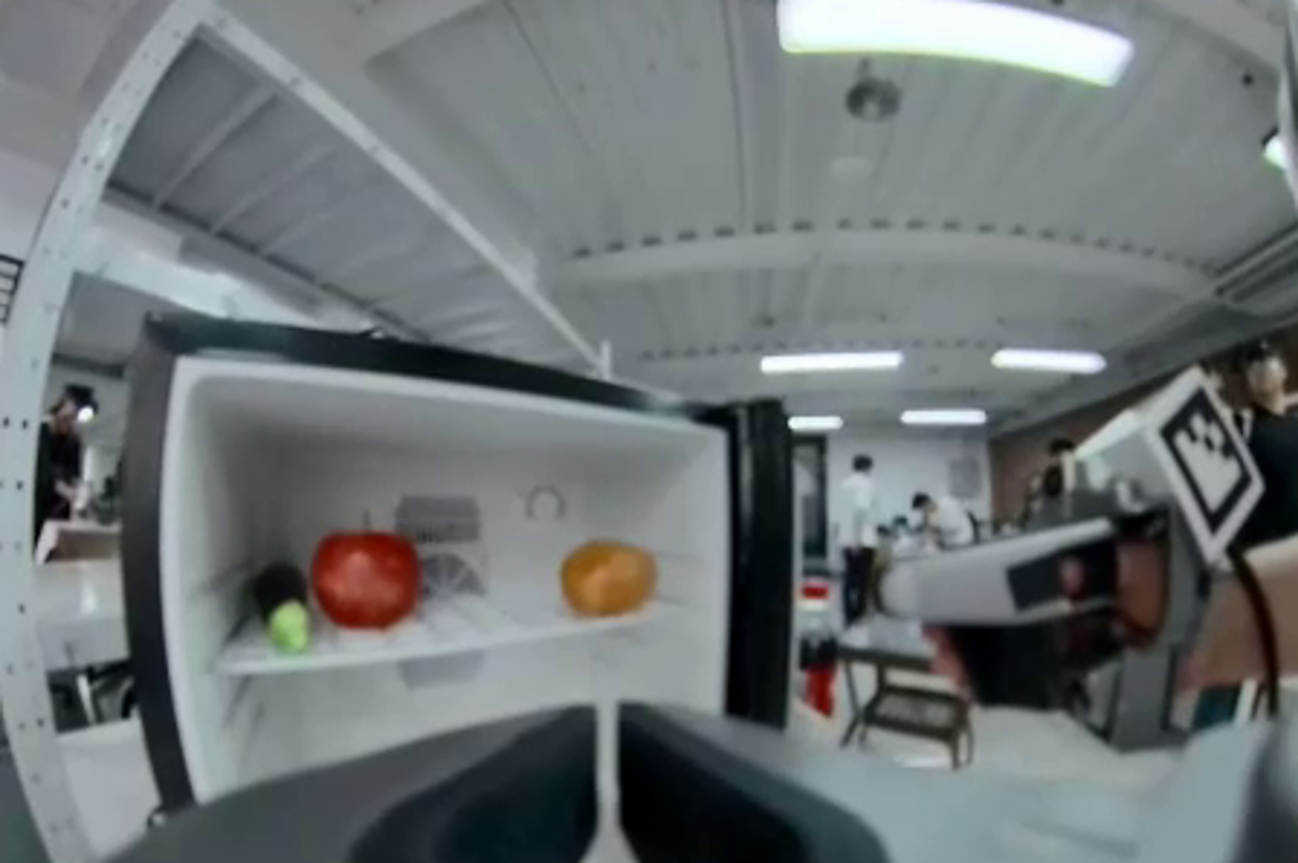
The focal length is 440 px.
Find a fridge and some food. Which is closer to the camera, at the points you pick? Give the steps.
Fridge: pixel (349, 415), depth ≈ 26.3 cm
Food: pixel (606, 580), depth ≈ 33.5 cm
Comparison: 26.3 < 33.5
Closer to the camera: fridge
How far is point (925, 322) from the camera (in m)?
3.296
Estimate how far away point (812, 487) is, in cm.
570.3
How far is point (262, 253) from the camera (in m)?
0.935
